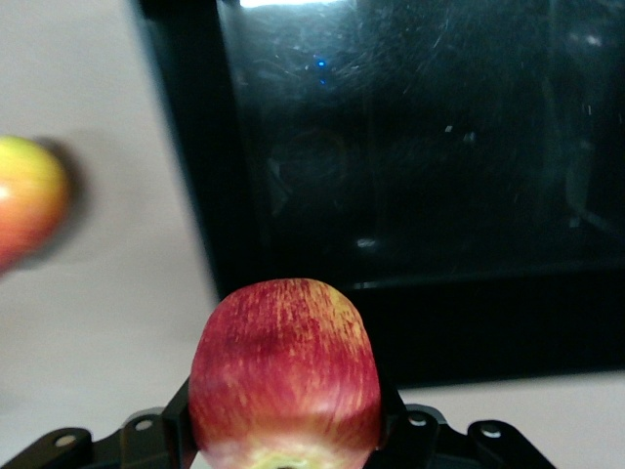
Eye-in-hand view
Seen from the camera, the apple at 283,371 lies at a depth of 12.0 centimeters.
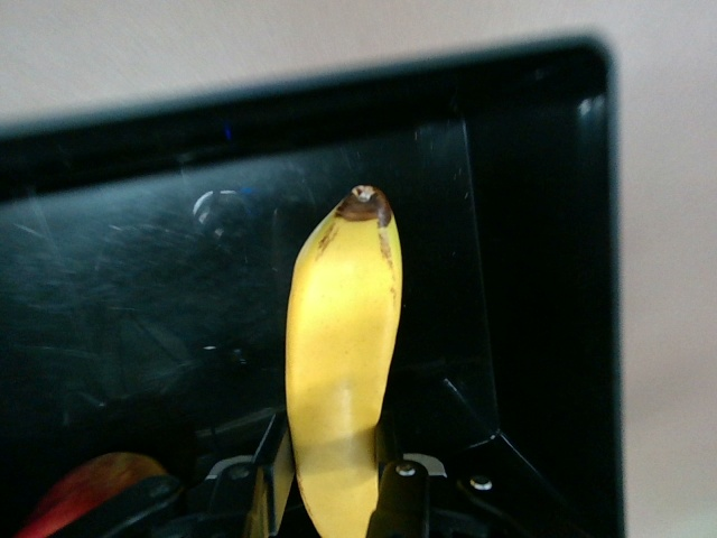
Seen from the camera, the spot at 410,150 lies at a depth of 22.9 centimeters.
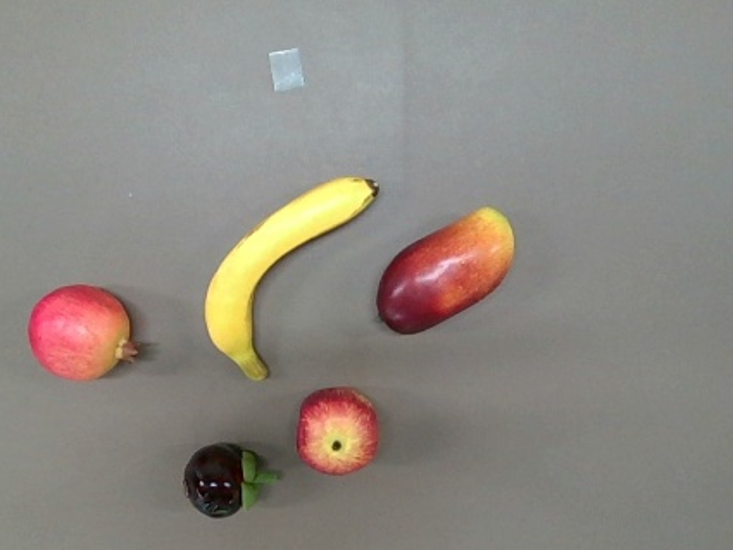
Seen from the camera, the apple at 337,430 lies at a depth of 51.9 centimeters.
